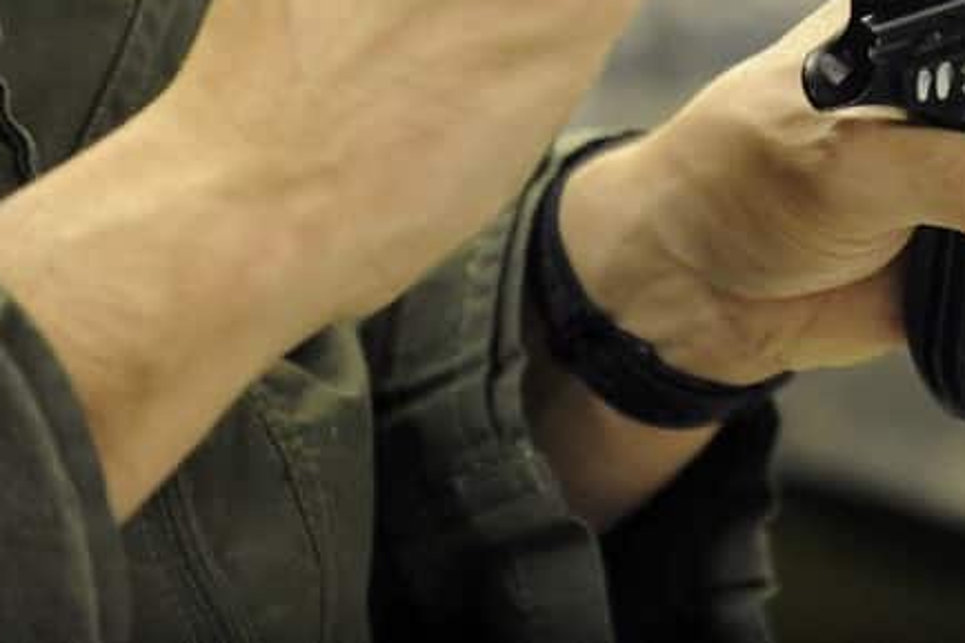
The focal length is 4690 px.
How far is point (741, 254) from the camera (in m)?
1.06
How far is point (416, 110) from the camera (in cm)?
93.3
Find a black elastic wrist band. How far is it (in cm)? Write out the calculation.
Pixel: (612, 343)
Opposite edges: (530, 234), (694, 426)
Apparent size = sqrt((694 - 530)^2 + (426 - 234)^2) = 253 px
True size: about 5.9 cm
Distance = focal length * true size / apparent size = 4690 * 5.9 / 253 = 109.4 cm
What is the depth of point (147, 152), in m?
0.93
